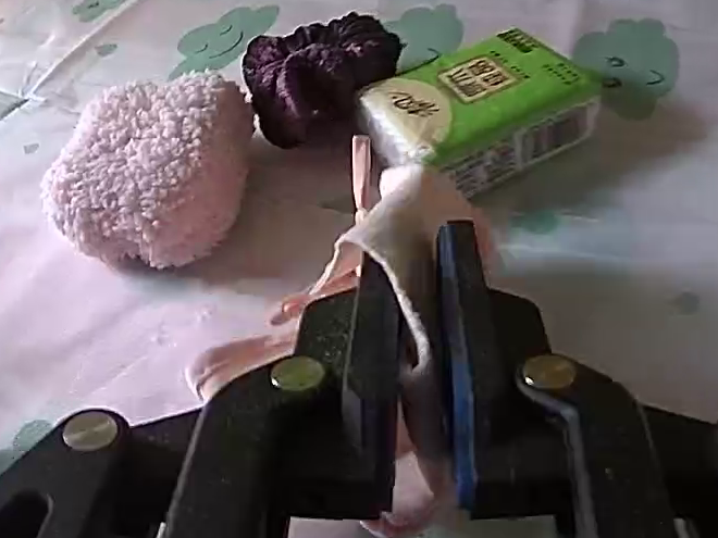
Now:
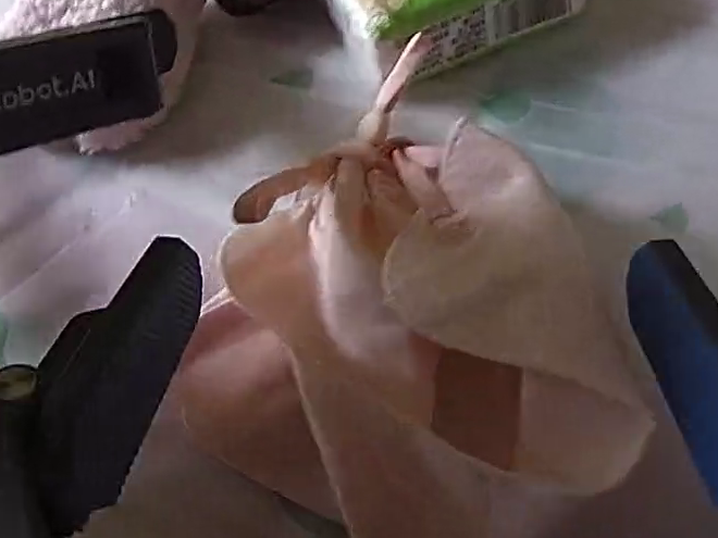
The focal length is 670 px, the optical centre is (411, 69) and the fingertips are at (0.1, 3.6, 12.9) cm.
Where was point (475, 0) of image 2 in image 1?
[507, 131]
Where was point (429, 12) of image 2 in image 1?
[468, 144]
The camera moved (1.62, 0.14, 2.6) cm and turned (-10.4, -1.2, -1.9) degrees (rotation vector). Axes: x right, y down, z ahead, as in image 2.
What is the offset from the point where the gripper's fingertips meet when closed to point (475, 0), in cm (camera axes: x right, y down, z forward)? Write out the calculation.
Match in image 1: (507, 131)
Lens distortion: small
With the camera's turn undone = (507, 131) rotated by (10.4, 1.2, 1.9) degrees = (521, 12)
Shift in x = 521 - 475 = 46 px
Pixels from centre = 521 - 411 = 110 px
Depth = (focal length * move right - pixels from centre * move ahead) / shift = (670 * 1.62 - 110 * 2.6) / 46 = (1085.4 - 286) / 46 = 799.4 / 46 = 17.4 cm
Right of the camera = (x - centre x) * depth / focal length = (475 - 411) * 17.4 / 670 = 1.7 cm
Down from the camera = (y - centre y) * depth / focal length = (0 - 69) * 17.4 / 670 = -1.8 cm
From the fingertips = (right, down, depth) - fingertips = (1.7, -1.8, 17.4) - (0.1, 3.6, 12.9) = (1.6, -5.4, 4.5) cm
Between the fingers? no
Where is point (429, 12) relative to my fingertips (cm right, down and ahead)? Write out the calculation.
Match in image 1: (468, 144)
Lens distortion: small
With the camera's turn undone = (468, 144) rotated by (10.4, 1.2, 1.9) degrees = (481, 24)
Shift in x = 481 - 429 = 52 px
Pixels from centre = 481 - 411 = 70 px
Depth = (focal length * move right - pixels from centre * move ahead) / shift = (670 * 1.62 - 70 * 2.6) / 52 = (1085.4 - 182) / 52 = 903.4 / 52 = 17.4 cm
Right of the camera = (x - centre x) * depth / focal length = (429 - 411) * 17.4 / 670 = 0.5 cm
Down from the camera = (y - centre y) * depth / focal length = (12 - 69) * 17.4 / 670 = -1.5 cm
From the fingertips = (right, down, depth) - fingertips = (0.5, -1.5, 17.4) - (0.1, 3.6, 12.9) = (0.4, -5.1, 4.5) cm
Between the fingers? no
